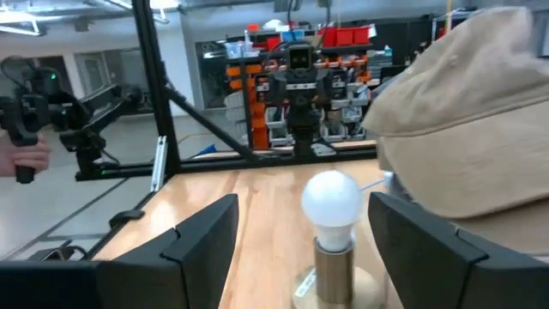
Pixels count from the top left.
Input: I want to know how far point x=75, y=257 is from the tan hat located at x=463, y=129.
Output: Approx. 522 mm.
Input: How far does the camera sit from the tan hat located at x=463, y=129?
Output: Approx. 205 mm.
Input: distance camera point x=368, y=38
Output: Approx. 2245 mm.
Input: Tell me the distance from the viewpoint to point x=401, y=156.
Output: Approx. 249 mm.
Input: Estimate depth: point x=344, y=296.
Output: Approx. 284 mm.
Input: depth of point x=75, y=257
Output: Approx. 418 mm.
